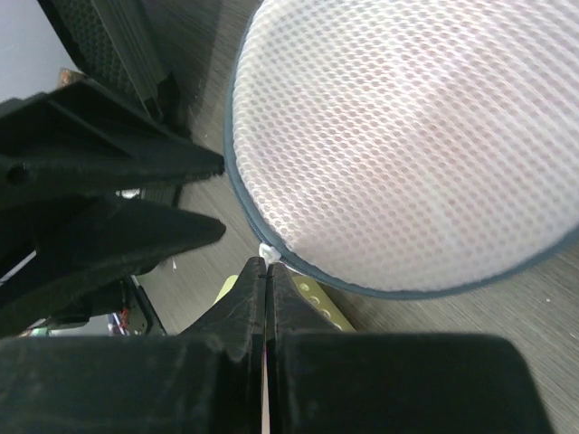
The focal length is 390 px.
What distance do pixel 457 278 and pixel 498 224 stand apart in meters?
0.023

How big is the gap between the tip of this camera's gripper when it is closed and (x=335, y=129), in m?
0.064

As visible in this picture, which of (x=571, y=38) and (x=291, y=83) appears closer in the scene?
(x=571, y=38)

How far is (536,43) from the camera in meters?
0.136

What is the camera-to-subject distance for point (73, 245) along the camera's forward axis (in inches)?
7.28

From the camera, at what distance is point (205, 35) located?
471 mm

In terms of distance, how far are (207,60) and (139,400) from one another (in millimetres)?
493

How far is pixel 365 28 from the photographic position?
16.3cm

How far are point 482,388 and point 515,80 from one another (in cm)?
13.6

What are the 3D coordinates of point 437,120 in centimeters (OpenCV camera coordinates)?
(5.4, -3.5, 14.6)

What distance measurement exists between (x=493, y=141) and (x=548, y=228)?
34 mm

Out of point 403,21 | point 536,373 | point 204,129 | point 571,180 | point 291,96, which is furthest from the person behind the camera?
point 204,129

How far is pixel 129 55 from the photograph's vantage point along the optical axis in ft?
1.302

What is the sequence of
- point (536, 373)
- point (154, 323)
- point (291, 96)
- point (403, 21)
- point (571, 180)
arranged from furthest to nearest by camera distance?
point (154, 323)
point (536, 373)
point (291, 96)
point (403, 21)
point (571, 180)

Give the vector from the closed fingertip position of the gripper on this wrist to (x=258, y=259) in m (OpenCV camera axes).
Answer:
(-0.003, -0.004, -0.006)

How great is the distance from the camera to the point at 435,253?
5.57 inches

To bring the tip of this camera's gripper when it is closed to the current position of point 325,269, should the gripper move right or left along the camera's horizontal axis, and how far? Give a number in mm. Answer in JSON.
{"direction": "right", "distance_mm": 23}

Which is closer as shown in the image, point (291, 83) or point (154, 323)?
point (291, 83)

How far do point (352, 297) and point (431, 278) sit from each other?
0.635 feet

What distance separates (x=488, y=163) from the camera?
0.454 ft

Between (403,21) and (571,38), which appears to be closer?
(571,38)

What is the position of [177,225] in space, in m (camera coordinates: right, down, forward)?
(-0.059, 0.005, 0.204)

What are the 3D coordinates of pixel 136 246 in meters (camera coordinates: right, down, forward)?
(-0.075, 0.015, 0.189)

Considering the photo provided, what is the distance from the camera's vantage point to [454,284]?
0.456ft

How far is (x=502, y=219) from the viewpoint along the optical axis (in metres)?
0.135

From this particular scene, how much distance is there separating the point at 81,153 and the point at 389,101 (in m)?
0.128

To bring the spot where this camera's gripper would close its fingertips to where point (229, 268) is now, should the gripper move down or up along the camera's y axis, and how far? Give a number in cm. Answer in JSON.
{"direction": "down", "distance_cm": 4.0}
